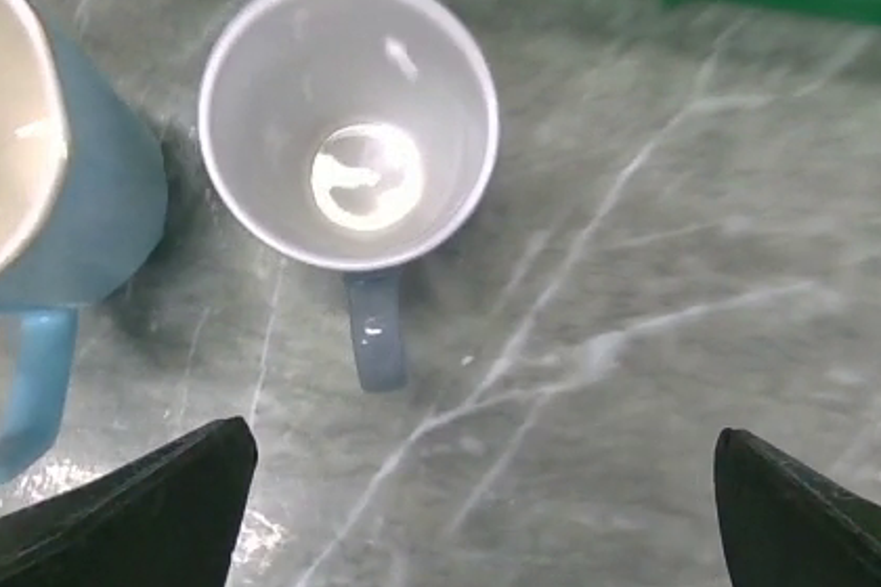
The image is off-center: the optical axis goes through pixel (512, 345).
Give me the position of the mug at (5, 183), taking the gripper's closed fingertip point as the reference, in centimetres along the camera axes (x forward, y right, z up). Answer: (9.3, -14.6, 6.6)
